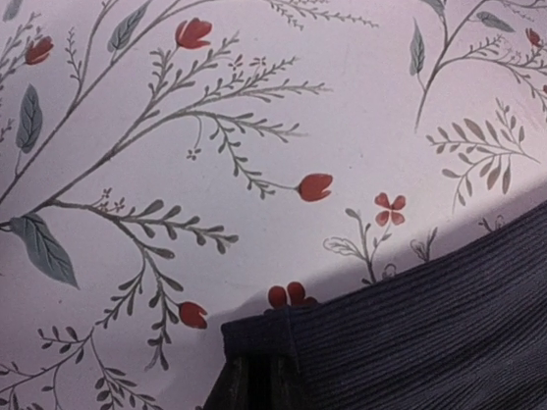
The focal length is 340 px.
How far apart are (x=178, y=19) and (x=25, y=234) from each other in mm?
103

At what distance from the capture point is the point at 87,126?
108 millimetres

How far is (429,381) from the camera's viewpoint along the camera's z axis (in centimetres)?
9.2

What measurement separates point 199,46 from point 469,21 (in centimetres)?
12.0

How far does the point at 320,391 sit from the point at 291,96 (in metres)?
0.098

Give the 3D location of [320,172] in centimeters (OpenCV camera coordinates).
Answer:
(1.5, -1.1, 10.8)

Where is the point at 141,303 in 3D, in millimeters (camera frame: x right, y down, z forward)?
(-43, 32, 101)

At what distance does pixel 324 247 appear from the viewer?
10.4 cm

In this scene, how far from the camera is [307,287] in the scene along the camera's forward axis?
0.103m

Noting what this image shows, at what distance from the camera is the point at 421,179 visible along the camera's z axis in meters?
0.108

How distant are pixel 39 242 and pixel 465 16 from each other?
0.202m

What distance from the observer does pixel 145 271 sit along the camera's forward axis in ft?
0.335

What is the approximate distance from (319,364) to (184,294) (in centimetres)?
4.8

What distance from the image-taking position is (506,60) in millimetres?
117

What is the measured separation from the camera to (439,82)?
0.114 metres

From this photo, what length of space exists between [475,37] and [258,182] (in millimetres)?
117

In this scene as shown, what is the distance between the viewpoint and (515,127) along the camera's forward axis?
0.369 feet

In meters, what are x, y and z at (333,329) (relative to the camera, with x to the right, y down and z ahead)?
(0.019, 0.038, 0.097)
